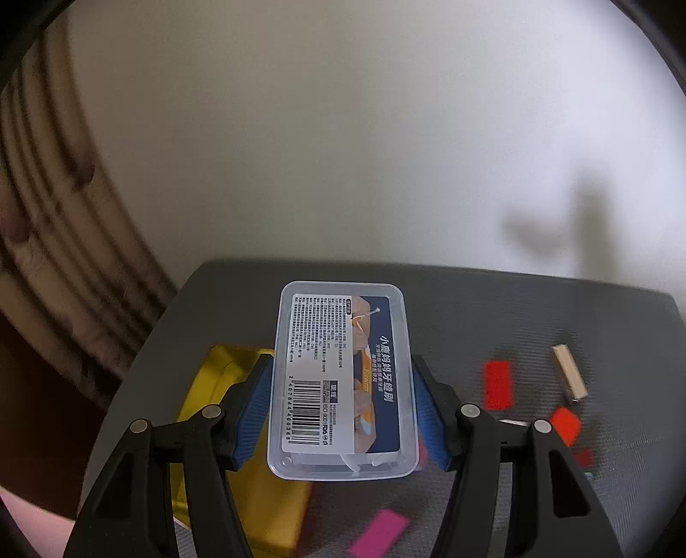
Input: Tell me if the open red tin seen at (268,504) is beyond 0.19 metres from the camera. Write 1 for yes and 0 for no.
Output: 1
Input: Out of the spot at (317,374) and the spot at (447,95), which is closer in?
Output: the spot at (317,374)
Input: Compute the depth of the spot at (430,484) in camera coordinates. No need to be exact.
Output: ~0.22 metres
Input: Camera distance of the spot at (268,110)? No need to be exact.
Output: ~0.33 metres
Input: Is the spot at (301,398) located more distant from the camera compared to the spot at (149,121)? Write 1 for yes and 0 for no.
Output: 0
Input: Distance from the spot at (238,377) to the open red tin seen at (268,504)? No need to be exact.
Output: ~0.19 metres
Input: What depth would a depth sensor at the camera report for the spot at (238,377)? No need to be exact.
Output: ~0.35 metres
